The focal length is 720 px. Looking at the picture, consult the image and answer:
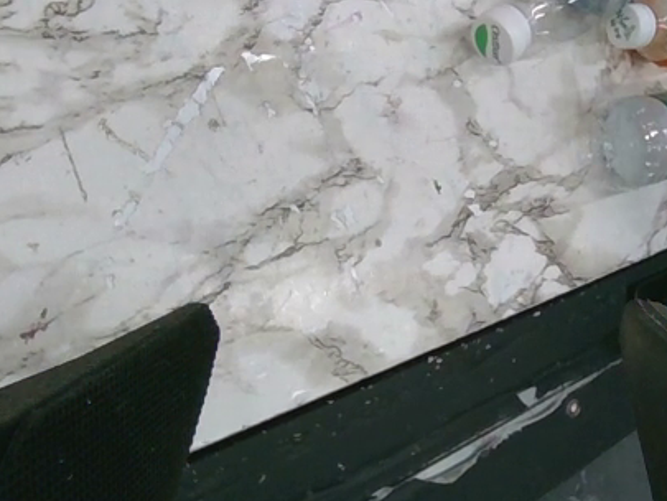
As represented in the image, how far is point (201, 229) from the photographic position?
0.347 meters

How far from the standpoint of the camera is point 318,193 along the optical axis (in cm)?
37.9

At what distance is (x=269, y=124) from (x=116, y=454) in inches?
10.52

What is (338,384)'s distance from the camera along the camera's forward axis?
38.7 cm

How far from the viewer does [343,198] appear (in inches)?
15.19

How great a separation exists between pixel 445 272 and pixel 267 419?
0.134 meters

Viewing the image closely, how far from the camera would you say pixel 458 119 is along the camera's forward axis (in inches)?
16.75

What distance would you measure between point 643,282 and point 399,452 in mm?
245

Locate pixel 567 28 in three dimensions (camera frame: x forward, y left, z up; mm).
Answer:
(428, -147, 140)

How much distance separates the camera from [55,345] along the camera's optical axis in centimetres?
31.7

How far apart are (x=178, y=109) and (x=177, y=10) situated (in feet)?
0.148

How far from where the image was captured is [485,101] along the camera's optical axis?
0.437 m

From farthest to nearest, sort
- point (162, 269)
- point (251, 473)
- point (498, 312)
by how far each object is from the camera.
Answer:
point (498, 312) > point (251, 473) > point (162, 269)

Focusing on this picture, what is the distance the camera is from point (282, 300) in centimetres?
36.9

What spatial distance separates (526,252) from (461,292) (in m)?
0.061

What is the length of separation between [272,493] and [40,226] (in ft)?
0.553

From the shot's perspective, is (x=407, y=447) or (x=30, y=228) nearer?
(x=30, y=228)

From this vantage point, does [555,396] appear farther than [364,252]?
Yes

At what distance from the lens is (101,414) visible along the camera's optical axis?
0.108 metres

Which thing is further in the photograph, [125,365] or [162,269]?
[162,269]

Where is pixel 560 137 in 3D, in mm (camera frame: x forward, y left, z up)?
(475, -157, 78)

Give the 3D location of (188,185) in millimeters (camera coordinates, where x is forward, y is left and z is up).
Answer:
(343, 65, 30)

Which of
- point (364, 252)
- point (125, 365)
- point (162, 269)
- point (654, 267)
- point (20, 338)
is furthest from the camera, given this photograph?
point (654, 267)
